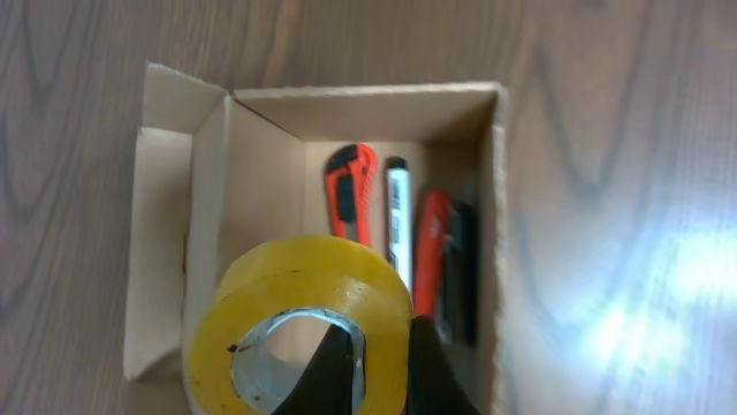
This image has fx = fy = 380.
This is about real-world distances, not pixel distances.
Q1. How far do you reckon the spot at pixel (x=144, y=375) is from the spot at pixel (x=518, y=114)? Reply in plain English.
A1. The straight-line distance between the spot at pixel (x=144, y=375) and the spot at pixel (x=518, y=114) is 36.4 cm.

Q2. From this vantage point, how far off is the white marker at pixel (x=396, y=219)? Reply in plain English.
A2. The estimated depth of the white marker at pixel (x=396, y=219) from the camera is 25.8 cm.

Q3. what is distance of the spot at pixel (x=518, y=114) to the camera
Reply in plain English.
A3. Measured from the camera, the spot at pixel (x=518, y=114) is 26.3 cm away.

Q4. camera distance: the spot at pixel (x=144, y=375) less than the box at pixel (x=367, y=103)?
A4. Nope.

